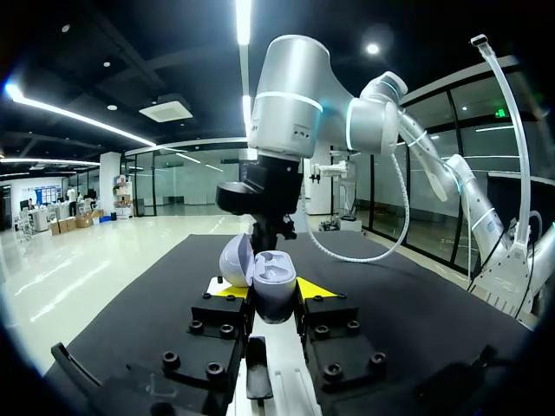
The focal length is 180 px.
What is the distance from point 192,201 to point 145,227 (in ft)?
5.46

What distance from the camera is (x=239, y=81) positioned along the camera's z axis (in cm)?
246.3

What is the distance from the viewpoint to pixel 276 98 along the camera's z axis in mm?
191

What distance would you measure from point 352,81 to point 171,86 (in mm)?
3045

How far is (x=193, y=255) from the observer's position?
46.3cm

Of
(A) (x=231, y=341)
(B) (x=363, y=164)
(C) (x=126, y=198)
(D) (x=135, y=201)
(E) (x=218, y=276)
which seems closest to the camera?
(A) (x=231, y=341)

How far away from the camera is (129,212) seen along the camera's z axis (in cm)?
417.2

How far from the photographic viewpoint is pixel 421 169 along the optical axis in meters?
2.01

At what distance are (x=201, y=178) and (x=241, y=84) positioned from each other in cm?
296.1

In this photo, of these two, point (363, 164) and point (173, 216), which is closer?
point (363, 164)

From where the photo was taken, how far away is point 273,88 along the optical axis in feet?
0.62

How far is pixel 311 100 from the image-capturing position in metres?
0.20

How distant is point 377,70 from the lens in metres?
1.81

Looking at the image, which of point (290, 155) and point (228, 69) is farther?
point (228, 69)

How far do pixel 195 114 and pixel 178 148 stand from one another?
1651 millimetres

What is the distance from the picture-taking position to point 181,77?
80.63 inches

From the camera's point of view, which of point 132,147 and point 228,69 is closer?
point 228,69

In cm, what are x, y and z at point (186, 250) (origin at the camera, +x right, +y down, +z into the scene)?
(-28.4, 12.1, 49.6)

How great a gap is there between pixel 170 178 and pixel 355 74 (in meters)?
5.21

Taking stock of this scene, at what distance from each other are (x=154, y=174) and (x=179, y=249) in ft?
17.94

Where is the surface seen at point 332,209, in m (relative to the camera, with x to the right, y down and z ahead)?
(1.426, -0.048, 4.851)

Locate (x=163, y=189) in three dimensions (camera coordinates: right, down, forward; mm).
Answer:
(-3468, -645, 4612)

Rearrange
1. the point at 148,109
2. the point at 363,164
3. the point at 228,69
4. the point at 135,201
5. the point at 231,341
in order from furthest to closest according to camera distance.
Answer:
the point at 135,201 > the point at 363,164 > the point at 148,109 > the point at 228,69 > the point at 231,341
